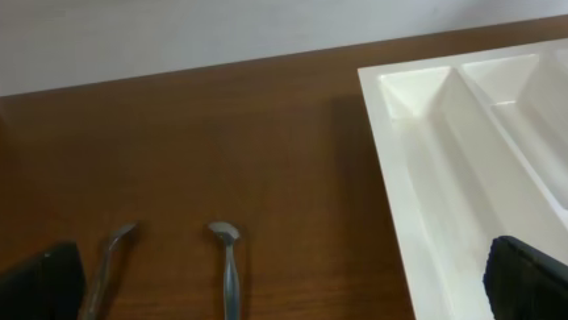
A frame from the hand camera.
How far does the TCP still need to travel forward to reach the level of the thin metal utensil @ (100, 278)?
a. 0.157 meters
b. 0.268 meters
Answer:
a
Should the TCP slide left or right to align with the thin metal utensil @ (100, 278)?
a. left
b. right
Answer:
a
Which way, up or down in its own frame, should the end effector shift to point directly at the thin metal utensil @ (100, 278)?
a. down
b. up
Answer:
a
